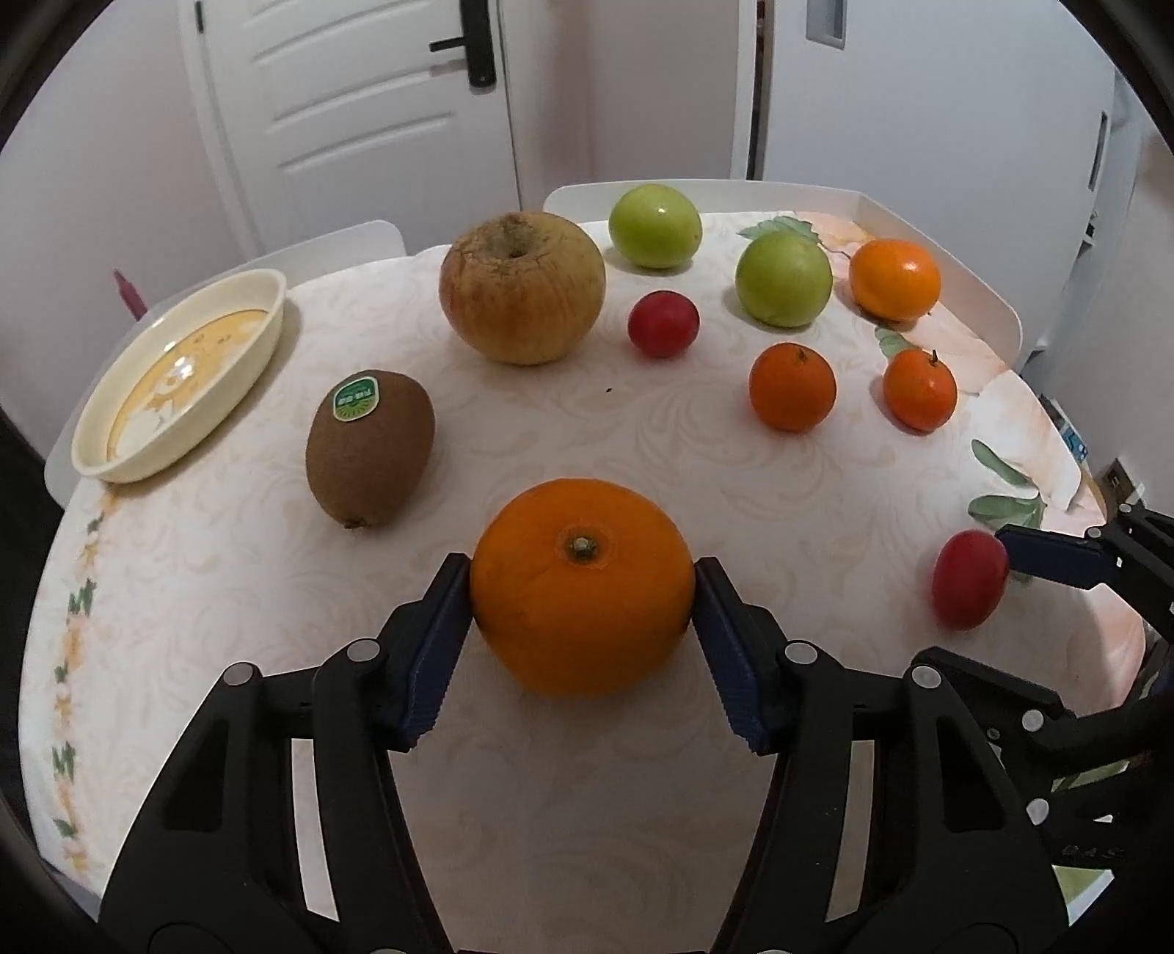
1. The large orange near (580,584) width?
about 51 millimetres
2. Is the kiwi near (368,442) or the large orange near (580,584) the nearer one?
the large orange
